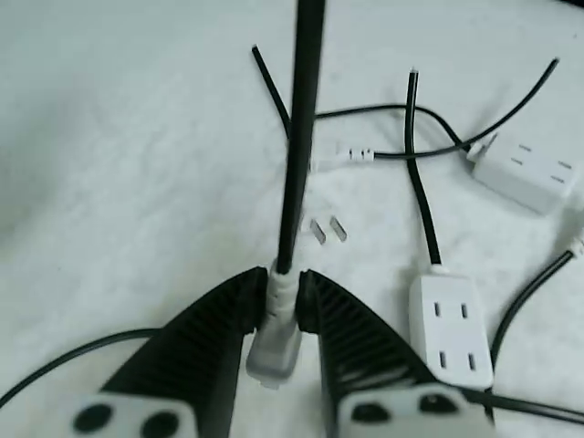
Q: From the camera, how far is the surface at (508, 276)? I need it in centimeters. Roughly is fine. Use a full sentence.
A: The surface at (508, 276) has a depth from the camera of 21 cm.
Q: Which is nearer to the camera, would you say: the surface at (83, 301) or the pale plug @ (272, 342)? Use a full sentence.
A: In the depth comparison of the surface at (83, 301) and the pale plug @ (272, 342), the closer one is the pale plug @ (272, 342).
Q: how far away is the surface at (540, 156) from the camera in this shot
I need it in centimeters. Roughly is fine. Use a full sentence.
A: The surface at (540, 156) has a depth from the camera of 22 cm.
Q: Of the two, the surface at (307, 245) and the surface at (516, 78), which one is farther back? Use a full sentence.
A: Of the surface at (307, 245) and the surface at (516, 78), the camera is farther from the surface at (516, 78).
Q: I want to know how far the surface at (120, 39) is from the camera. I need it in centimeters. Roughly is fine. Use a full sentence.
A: From where the picture was taken, the surface at (120, 39) is about 37 cm away.
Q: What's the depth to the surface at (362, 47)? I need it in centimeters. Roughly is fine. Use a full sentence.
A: The surface at (362, 47) appears at a camera distance of 33 cm.
